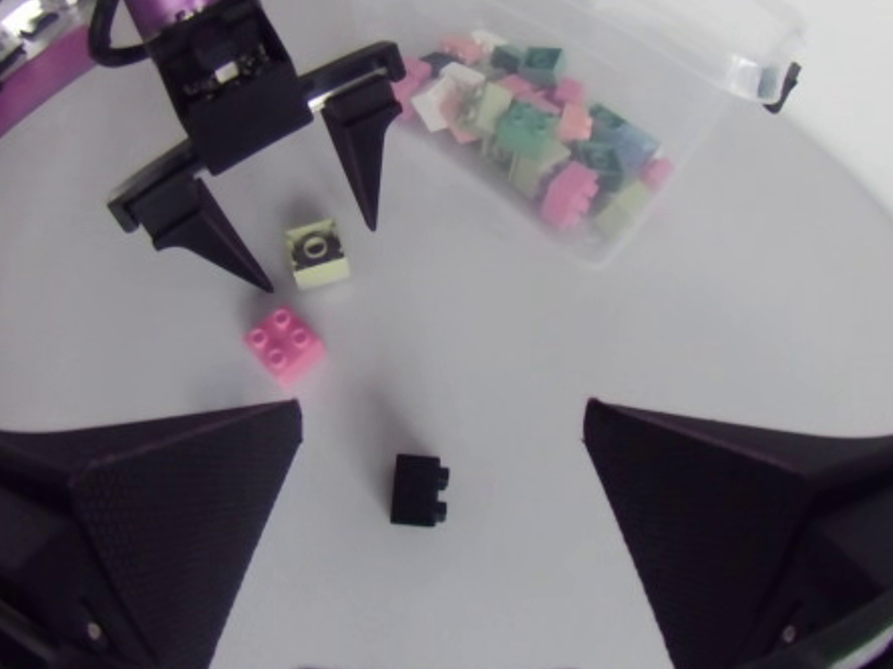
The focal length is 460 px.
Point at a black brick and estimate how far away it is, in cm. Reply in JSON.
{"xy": [419, 489], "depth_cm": 18.2}
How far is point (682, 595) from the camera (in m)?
0.062
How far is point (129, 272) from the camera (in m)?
0.259
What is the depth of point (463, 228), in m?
0.294
